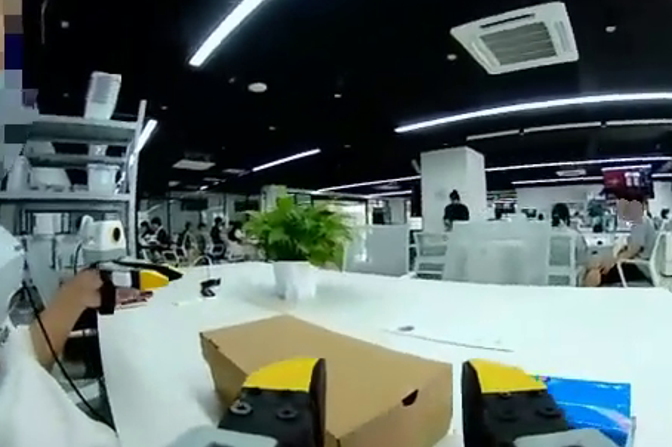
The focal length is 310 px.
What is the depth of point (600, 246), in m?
2.532
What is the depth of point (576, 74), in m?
2.784
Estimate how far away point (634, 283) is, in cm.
190.9
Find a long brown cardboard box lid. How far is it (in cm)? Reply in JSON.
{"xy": [373, 378], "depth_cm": 26.9}
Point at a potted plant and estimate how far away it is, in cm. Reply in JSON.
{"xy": [301, 237], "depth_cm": 94.2}
